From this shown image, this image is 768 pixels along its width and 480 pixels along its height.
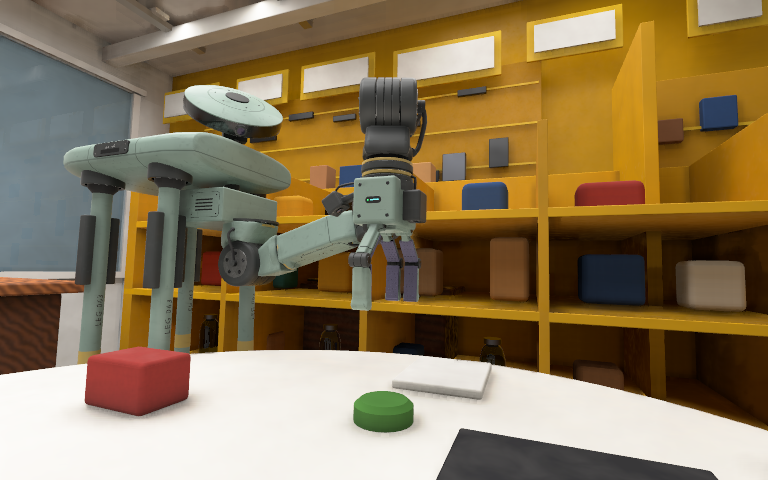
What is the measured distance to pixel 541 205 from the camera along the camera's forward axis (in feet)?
3.893

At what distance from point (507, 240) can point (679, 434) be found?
1.045 meters

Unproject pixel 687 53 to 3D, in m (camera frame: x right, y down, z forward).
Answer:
(2.068, -1.271, 2.606)

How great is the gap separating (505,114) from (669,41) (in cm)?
116.6

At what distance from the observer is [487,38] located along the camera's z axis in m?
2.836

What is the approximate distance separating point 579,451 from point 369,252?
0.911 feet

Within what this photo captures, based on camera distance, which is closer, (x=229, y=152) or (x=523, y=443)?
(x=523, y=443)

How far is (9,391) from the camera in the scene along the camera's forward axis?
51.2 cm

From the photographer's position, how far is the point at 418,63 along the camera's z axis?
9.912ft

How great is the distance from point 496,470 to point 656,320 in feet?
3.223

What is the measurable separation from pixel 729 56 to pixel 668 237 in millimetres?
1741

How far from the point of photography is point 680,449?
0.386 metres

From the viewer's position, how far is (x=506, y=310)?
47.25 inches

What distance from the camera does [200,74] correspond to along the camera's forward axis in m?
4.260

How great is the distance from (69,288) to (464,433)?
6.412ft

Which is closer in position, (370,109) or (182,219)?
(370,109)

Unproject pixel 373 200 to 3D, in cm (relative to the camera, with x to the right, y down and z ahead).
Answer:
(-1.2, -4.4, 42.9)

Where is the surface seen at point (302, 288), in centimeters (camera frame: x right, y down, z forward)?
(-45.1, 26.8, 211.4)

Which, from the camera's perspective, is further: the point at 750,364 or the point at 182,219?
the point at 750,364

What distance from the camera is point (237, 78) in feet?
13.313

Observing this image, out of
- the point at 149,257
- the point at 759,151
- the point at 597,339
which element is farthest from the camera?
the point at 597,339

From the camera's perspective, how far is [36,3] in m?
3.205

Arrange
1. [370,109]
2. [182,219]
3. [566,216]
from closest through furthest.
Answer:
[370,109], [182,219], [566,216]
